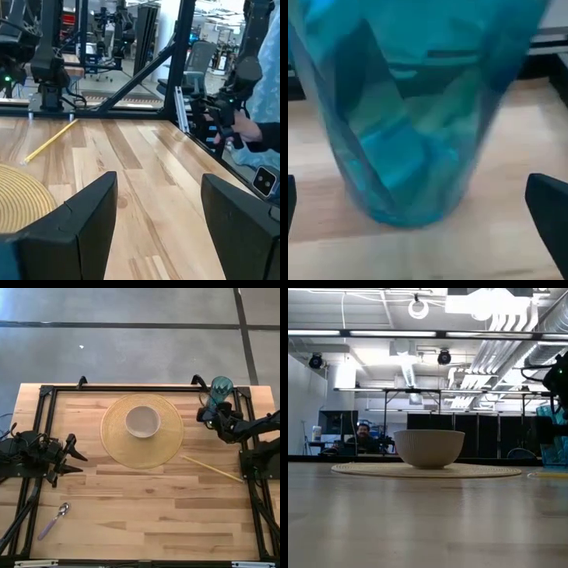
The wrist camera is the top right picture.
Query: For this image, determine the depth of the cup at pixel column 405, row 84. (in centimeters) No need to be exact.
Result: It's 8 cm away.
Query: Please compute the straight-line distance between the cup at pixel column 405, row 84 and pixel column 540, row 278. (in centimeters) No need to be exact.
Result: That's roughly 11 cm.
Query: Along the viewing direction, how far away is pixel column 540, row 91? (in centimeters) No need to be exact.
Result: Around 22 cm.
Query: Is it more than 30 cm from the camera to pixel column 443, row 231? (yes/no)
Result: no
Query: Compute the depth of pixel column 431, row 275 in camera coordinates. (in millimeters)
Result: 138 mm or so.
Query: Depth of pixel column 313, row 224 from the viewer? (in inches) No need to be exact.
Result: It's roughly 6 in from the lens.
